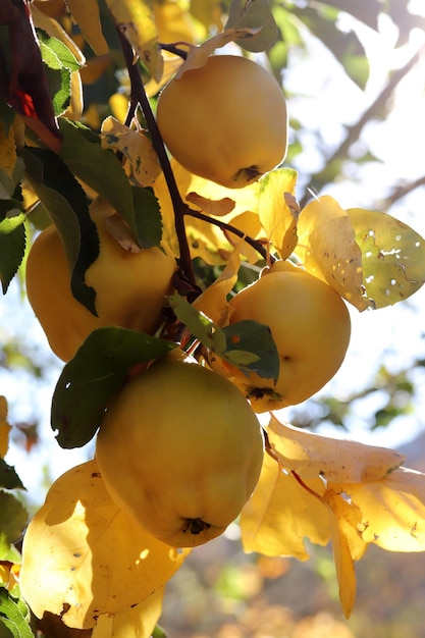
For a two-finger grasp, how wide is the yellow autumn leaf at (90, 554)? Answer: ~0.069 metres
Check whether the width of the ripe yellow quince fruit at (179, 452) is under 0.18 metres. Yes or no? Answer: Yes
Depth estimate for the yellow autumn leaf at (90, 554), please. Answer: ~0.660 metres
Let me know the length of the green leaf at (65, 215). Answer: ~0.086 metres
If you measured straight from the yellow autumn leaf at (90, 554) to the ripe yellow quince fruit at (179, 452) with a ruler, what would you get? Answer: ~0.108 metres
